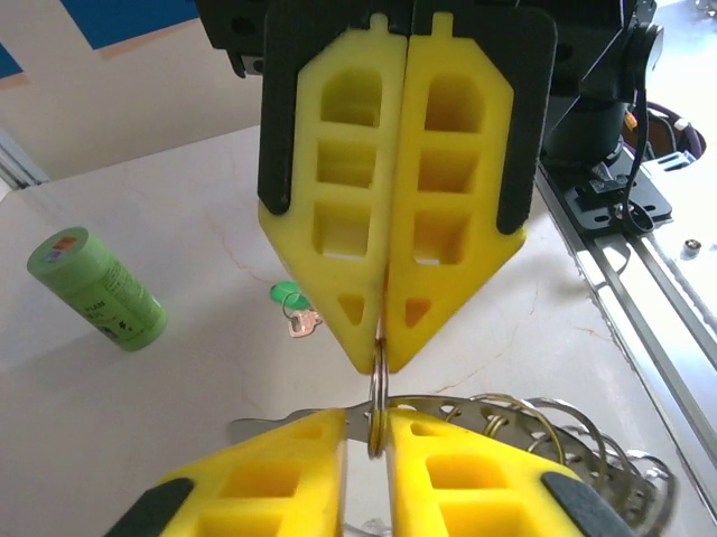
> When the small silver key @ 305,321 and the green cylinder @ 71,263 are slid together sideways, which edge of the green cylinder @ 71,263 makes contact, right or left?
a) right b) left
a)
> When laying out callouts, which side of the small silver key @ 305,321, right or left, is farther from the gripper?
a) right b) left
b)
> Reading this photo right to left, which comes first, the green key @ 285,293 or the green cylinder @ 71,263?
a) the green key b) the green cylinder
a)
> Nudging the green key @ 285,293 sideways with fingers on its right side in the camera's view: toward the gripper or away from the gripper?
a) toward the gripper b) away from the gripper
b)
